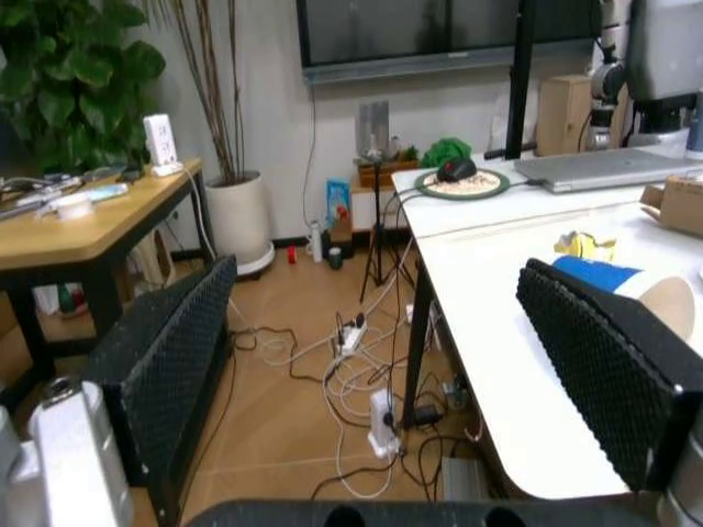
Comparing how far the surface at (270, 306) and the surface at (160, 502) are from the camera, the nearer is the surface at (160, 502).
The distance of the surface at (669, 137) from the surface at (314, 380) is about 4.6 ft.
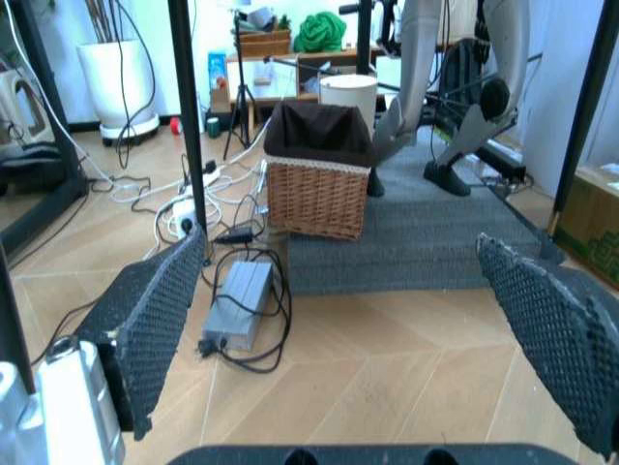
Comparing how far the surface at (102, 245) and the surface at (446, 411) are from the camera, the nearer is the surface at (446, 411).
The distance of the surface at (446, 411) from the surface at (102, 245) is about 4.3 ft.
